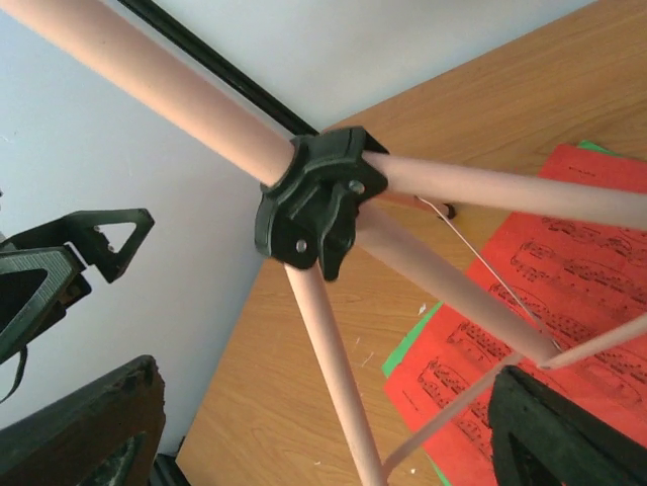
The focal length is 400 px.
Depth-wise, the point at (275, 94) exceeds the point at (275, 376) by 28cm.
The z-distance from the camera to the point at (362, 146) is 14cm.
The camera is separated from the point at (24, 257) by 22cm.
A string stretched from the point at (204, 294) to the point at (275, 376) would measure 30cm.
When the point at (195, 130) and the point at (204, 294) are compared by camera distance, the farther is the point at (204, 294).
Measured from the camera, the point at (188, 236) is 78cm away.
